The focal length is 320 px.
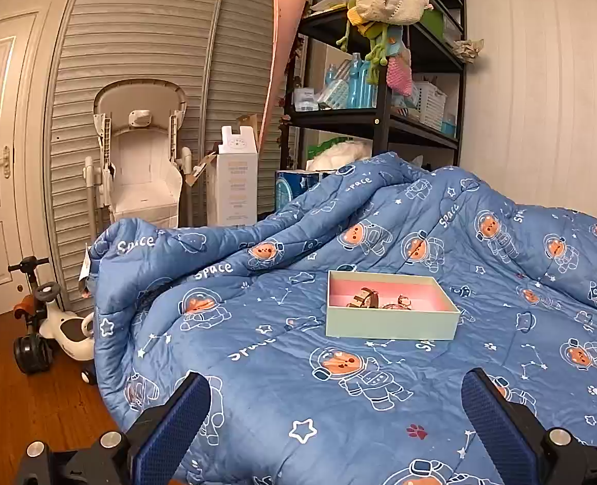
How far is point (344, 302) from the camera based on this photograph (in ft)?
1.79

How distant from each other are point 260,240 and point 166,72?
1.35 meters

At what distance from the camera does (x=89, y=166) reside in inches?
45.55

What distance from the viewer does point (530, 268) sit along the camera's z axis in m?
0.60

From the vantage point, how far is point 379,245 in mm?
668

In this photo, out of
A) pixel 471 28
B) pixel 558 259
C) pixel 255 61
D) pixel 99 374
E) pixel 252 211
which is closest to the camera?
pixel 99 374

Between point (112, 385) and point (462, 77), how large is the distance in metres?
1.88

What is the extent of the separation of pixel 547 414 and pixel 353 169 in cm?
72.6

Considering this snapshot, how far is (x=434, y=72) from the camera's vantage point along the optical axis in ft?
4.82

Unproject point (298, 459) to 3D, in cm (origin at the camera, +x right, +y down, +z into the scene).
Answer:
(-0.5, 19.1, 23.2)

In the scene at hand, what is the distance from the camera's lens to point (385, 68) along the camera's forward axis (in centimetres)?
88.7

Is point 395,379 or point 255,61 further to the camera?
point 255,61

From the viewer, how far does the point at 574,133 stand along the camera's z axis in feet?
3.28

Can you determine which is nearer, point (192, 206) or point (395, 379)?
point (395, 379)

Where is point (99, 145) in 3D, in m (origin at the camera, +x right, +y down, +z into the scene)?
(-0.926, -0.474, 1.203)

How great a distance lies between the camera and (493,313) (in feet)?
1.64

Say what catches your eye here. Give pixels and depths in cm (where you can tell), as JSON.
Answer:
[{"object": "white baby chair", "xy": [141, 163], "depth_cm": 141.1}, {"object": "ride-on toy", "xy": [47, 327]}, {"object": "tall carton", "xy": [237, 176], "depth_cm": 85.9}, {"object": "blue space-print quilt", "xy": [286, 388], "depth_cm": 31.4}, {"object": "shallow pale-green box", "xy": [392, 325], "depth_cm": 42.3}]

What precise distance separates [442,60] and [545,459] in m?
1.72
